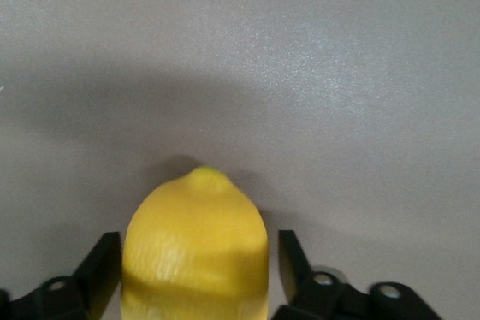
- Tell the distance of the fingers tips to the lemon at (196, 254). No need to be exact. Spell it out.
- five centimetres
